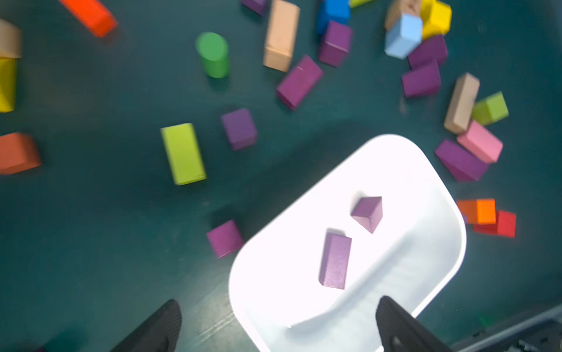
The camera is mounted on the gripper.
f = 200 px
After turning the image a quarter turn clockwise, would the small dark purple matte brick at pixel <432, 49> sit below or above the purple cube at pixel <303, 77>? Answer: below
With x set to the purple cube at pixel <303, 77>'s center column, would img[:, :x] contain the small dark purple matte brick at pixel <432, 49>'s center? Answer: no
